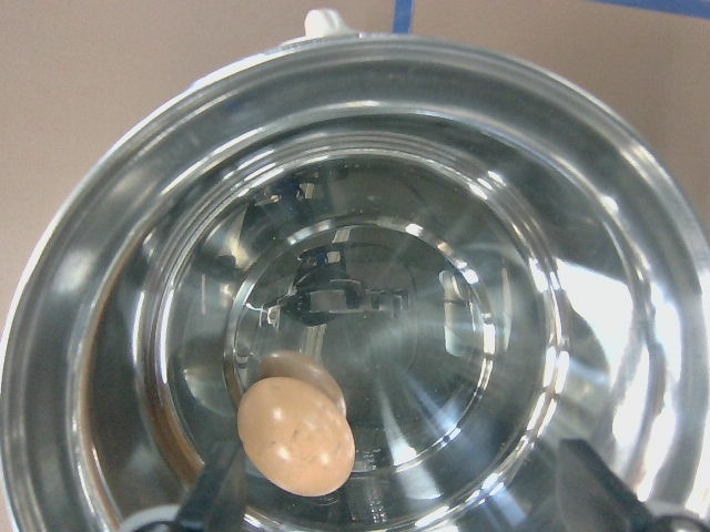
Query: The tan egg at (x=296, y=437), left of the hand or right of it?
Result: left
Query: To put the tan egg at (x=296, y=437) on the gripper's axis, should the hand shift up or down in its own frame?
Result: down
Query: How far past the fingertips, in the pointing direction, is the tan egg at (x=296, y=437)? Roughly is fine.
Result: 74 mm
